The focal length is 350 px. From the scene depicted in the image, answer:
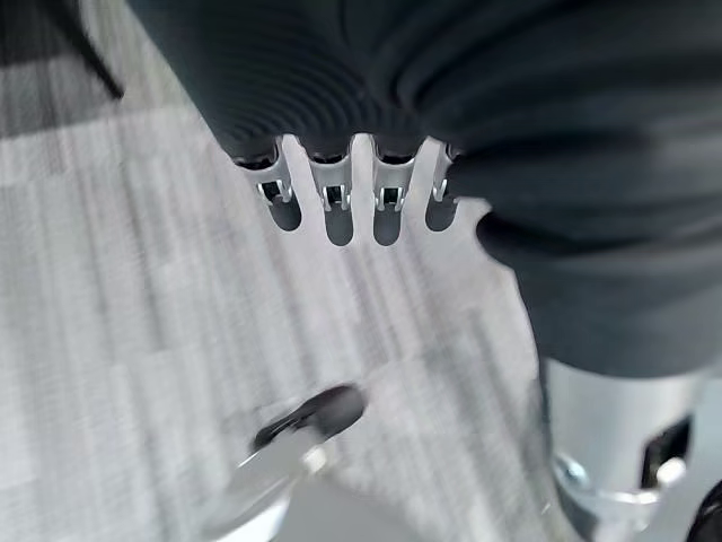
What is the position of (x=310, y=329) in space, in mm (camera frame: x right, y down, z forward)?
(-95, 62, 571)

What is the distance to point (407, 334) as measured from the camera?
59.7 cm

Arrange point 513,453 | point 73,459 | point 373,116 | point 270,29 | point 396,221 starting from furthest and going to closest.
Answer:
point 513,453
point 73,459
point 396,221
point 373,116
point 270,29

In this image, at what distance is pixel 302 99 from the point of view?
0.246 feet

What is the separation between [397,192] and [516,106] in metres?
0.105

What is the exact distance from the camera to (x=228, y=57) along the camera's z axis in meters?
0.065

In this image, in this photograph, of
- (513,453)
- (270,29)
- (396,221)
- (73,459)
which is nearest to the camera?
(270,29)

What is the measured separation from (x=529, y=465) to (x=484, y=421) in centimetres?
10.2

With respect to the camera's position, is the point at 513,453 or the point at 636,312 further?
the point at 513,453

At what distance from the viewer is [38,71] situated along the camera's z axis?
1.868 ft

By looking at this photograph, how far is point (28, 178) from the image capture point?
0.536 meters

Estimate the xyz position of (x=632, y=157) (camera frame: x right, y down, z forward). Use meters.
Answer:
(0.035, -0.018, 0.046)

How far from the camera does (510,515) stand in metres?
0.562

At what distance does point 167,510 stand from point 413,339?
42.9 centimetres

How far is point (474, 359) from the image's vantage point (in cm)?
60.8

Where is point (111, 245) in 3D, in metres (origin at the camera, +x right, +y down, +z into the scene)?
(-0.395, -0.070, 0.540)

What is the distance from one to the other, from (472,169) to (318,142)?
1.81 inches

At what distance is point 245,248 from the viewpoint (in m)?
0.580

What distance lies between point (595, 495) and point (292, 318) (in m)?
0.511

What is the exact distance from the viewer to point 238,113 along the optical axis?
0.082 m

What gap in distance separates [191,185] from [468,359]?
551mm

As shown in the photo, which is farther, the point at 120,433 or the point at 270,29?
the point at 120,433

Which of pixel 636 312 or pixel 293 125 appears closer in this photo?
pixel 636 312
